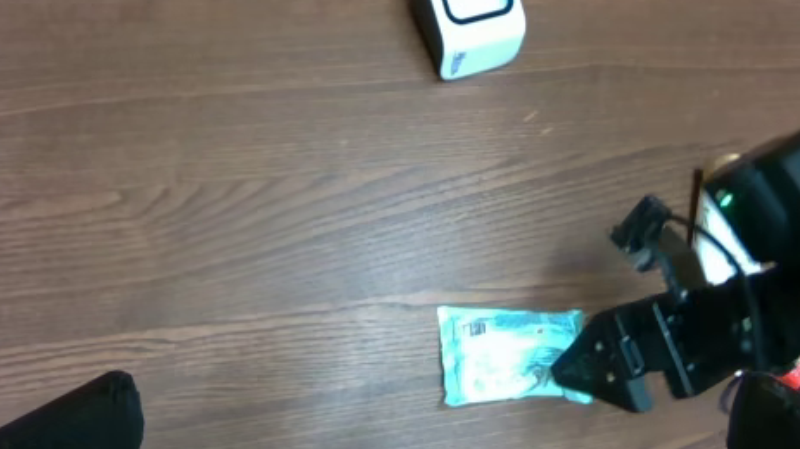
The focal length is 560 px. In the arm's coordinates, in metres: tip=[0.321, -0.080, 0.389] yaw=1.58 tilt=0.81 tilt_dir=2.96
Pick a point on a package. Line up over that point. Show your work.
Package: pixel (505, 344)
Going straight down, the gripper lands at: (328, 399)
Gap right in the image ≈ 0.148 m
Gap up in the image ≈ 0.047 m
Image right, in the arm's axes = (cos(yaw), sin(yaw)) = (cos(1.58), sin(1.58)) = (-0.009, 1.000)
Image up, in the arm's axes = (-sin(yaw), cos(yaw)) = (-1.000, -0.009)
Move = gap right × image right + gap up × image up = 0.148 × (-0.009, 1.000) + 0.047 × (-1.000, -0.009) = (-0.048, 0.148) m
New position = tip + move = (0.321, -0.080) + (-0.048, 0.148) = (0.273, 0.068) m
Distance to move = √((-0.048)² + 0.148²) = 0.156 m
Lined up before the move (within 0.02 m)? 0.156 ≥ 0.02, so no
